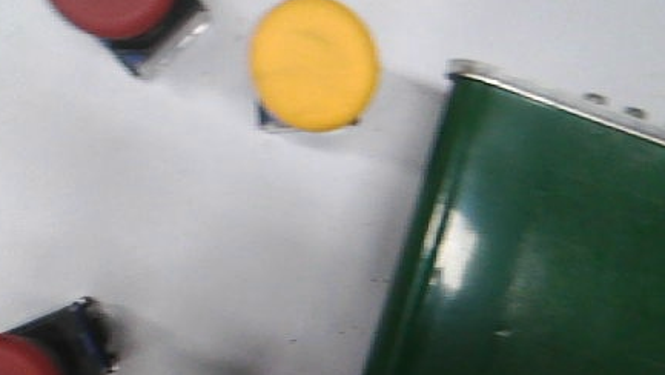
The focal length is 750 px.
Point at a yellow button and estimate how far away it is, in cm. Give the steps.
Location: (312, 49)
Edge pixels: (251, 63), (377, 63)
Apparent size = 377 - 251 = 126 px
Physical size ≈ 3.6 cm
Depth = focal length · physical size / apparent size = 750 · 3.6 / 126 = 21.4 cm
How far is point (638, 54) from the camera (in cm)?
30.0
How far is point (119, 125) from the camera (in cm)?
28.8
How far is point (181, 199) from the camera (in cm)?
29.3
